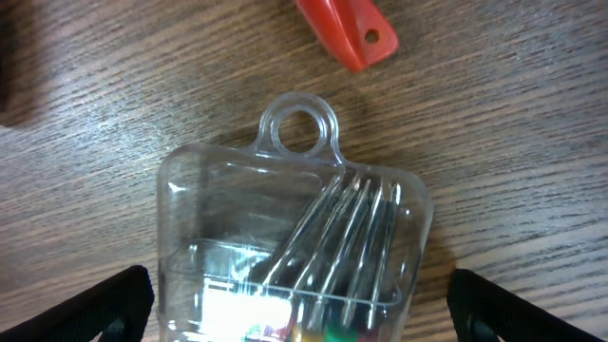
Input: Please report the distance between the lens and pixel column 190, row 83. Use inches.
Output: 3.6in, roughly.
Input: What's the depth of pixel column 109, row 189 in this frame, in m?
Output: I'd estimate 0.104m.
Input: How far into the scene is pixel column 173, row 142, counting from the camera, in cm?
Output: Pixel column 173, row 142 sits about 9.7cm away.
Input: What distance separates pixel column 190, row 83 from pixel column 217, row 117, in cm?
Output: roughly 1.3cm
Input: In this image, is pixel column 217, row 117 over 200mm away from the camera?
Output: nope
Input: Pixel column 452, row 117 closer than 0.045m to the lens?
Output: nope
